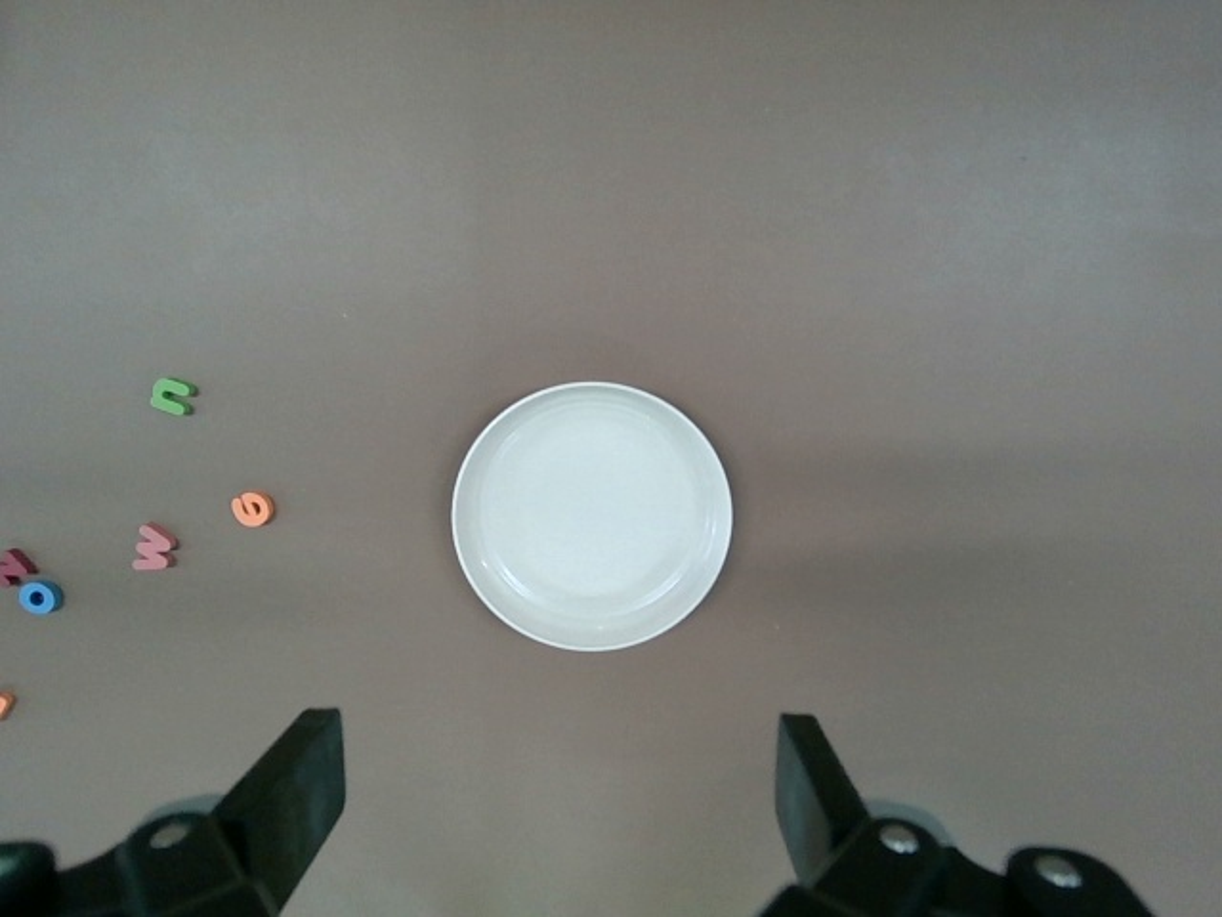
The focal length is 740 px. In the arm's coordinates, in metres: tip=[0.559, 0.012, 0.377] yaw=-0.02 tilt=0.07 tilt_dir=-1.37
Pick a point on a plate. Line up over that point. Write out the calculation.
Plate: at (592, 514)
Going straight down, the gripper lands at: (587, 450)
Gap right in the picture ≈ 0.003 m
Gap up in the picture ≈ -0.049 m
Picture right, in the arm's axes = (cos(yaw), sin(yaw)) = (cos(-0.02), sin(-0.02)) = (1.000, -0.020)
Picture up, in the arm's axes = (-sin(yaw), cos(yaw)) = (0.020, 1.000)
Move = gap right · picture right + gap up · picture up = 0.003 · (1.000, -0.020) + (-0.049) · (0.020, 1.000) = (0.002, -0.049) m
Goal = tip + move = (0.559, 0.012) + (0.002, -0.049) = (0.561, -0.037) m
Distance to move = √(0.002² + (-0.049)²) = 0.049 m
Lined up before moving (within 0.02 m)? 0.049 ≥ 0.02, so no
